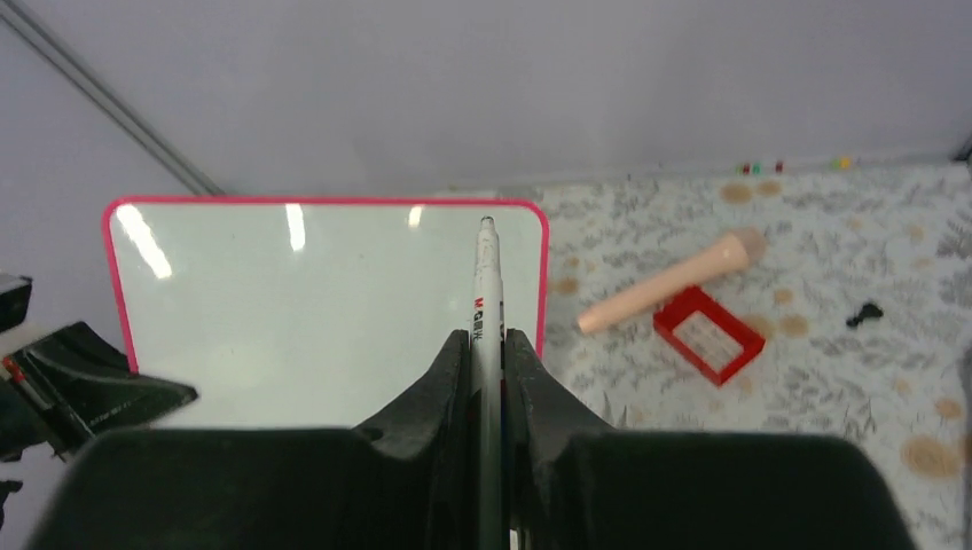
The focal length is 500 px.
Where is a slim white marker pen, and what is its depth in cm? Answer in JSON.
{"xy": [487, 306], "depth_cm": 14.4}
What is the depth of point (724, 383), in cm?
52.9
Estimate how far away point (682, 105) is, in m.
0.622
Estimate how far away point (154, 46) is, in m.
0.687
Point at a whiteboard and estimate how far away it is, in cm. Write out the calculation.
Position in the image: (295, 298)
Edge pixels: (119, 311), (542, 314)
Apparent size = sqrt((542 - 119)^2 + (314 - 311)^2) = 423 px
Actual size: about 35.4 cm
Distance from the camera = focal length * actual size / apparent size = 500 * 35.4 / 423 = 41.8 cm
